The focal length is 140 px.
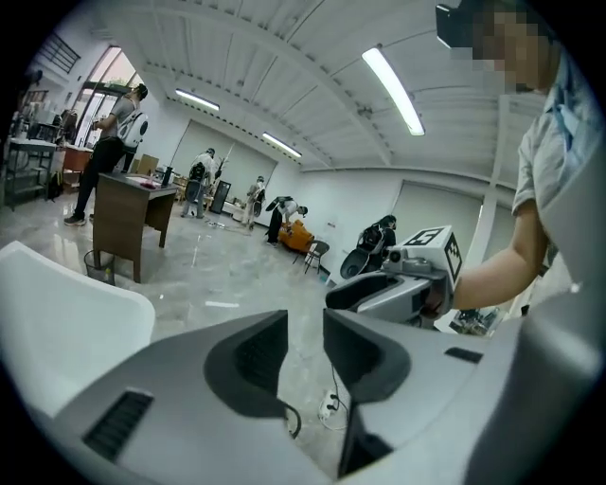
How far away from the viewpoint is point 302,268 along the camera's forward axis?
117.57 inches

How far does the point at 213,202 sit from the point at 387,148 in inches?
187.02

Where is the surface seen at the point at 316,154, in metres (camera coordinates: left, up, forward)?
(-0.337, 2.406, 3.605)

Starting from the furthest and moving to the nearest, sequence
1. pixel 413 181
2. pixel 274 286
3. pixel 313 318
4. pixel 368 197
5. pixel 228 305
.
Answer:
pixel 368 197 > pixel 413 181 > pixel 274 286 > pixel 313 318 > pixel 228 305

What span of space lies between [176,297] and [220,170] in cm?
424.5

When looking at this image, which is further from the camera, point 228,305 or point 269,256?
point 269,256

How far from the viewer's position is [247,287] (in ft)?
5.069

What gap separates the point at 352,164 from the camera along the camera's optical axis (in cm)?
329.4

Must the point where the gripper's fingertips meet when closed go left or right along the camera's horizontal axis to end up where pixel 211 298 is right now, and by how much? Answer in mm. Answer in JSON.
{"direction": "left", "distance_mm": 843}

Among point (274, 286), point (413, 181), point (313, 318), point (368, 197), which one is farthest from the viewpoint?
point (368, 197)

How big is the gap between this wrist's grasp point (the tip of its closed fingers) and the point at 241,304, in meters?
1.406

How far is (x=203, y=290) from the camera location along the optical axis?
114.6 centimetres

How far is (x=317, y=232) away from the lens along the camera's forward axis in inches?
155.79

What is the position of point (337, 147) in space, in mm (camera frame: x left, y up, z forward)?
(-804, 2305, 3081)

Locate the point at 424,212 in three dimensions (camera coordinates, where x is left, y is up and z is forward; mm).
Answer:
(-2162, 525, 2115)

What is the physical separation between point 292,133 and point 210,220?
9.761ft

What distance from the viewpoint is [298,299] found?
1.795 metres

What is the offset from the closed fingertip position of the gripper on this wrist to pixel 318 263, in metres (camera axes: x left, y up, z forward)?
(-0.317, -0.457, 3.156)

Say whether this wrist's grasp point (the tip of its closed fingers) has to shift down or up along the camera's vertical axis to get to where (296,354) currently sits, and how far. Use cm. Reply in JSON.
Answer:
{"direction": "down", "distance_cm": 85.5}

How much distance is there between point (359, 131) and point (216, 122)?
4.273m

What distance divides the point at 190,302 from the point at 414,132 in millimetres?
2983

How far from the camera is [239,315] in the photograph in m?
1.102

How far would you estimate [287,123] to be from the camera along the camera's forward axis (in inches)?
110.88

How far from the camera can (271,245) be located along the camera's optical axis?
354.6cm

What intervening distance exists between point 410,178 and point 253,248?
3460mm

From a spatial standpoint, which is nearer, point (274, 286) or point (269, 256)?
point (274, 286)
